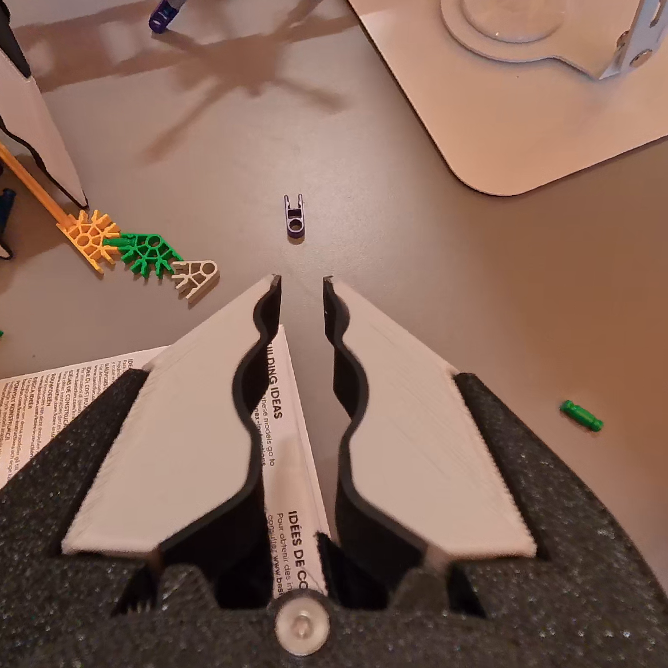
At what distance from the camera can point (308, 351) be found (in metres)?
0.227

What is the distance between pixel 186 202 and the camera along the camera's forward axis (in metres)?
0.249

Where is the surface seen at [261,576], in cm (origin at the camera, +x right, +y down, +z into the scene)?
(-3.1, 9.8, 18.7)

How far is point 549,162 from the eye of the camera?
0.258 meters

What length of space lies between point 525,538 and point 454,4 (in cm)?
31.8

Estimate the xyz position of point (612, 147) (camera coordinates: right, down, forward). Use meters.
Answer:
(0.150, -0.102, 0.261)

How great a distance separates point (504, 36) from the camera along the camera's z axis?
272mm

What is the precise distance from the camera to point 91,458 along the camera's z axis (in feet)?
0.240

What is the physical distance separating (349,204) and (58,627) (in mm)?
229

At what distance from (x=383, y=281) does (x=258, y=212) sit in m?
0.078

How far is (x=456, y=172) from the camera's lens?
25.6 cm

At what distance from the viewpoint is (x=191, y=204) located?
0.819 ft

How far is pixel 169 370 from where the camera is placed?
93 millimetres

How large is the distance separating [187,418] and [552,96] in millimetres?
284

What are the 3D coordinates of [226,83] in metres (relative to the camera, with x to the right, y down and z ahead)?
(-0.067, -0.151, 0.273)

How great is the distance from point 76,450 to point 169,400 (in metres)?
0.017

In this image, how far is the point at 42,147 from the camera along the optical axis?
0.692ft
